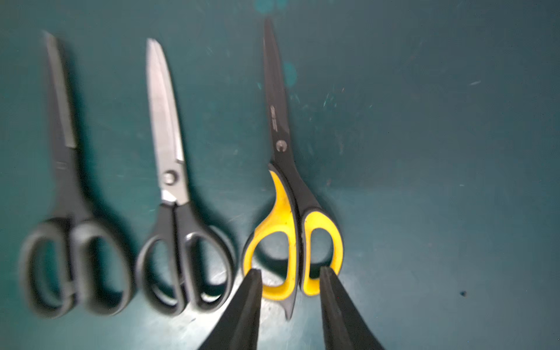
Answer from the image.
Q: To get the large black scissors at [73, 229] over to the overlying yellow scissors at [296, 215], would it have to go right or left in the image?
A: Right.
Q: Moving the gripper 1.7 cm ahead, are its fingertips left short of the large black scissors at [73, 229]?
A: Yes.
